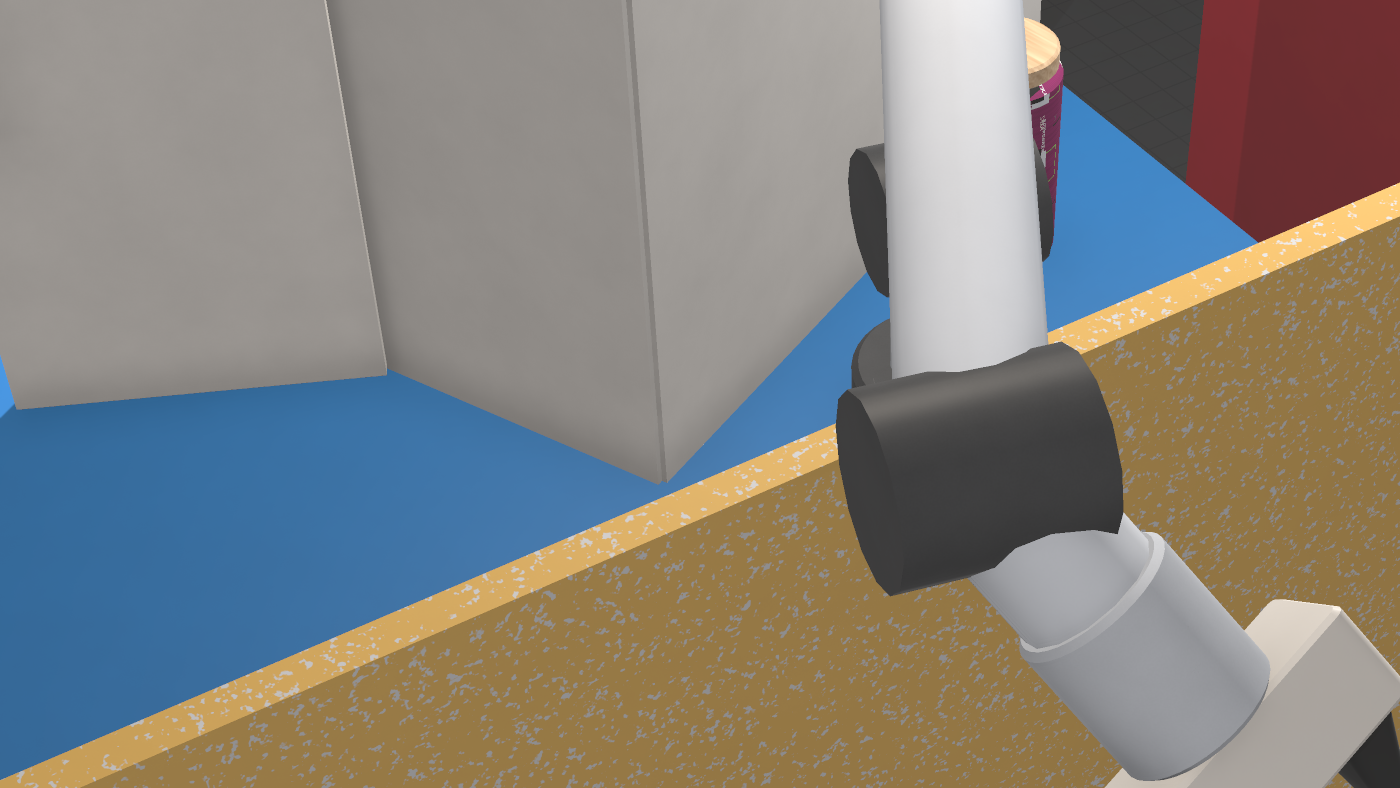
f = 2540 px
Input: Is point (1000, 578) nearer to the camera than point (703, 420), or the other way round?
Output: It's point (1000, 578).
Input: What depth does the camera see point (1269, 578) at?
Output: 1.32 metres from the camera.
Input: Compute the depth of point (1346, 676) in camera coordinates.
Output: The camera is 1.04 metres from point (1346, 676).
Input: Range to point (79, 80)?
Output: Looks like 1.40 metres.
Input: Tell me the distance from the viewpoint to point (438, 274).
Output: It's roughly 1.48 metres from the lens.
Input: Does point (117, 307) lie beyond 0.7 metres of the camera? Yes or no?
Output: yes
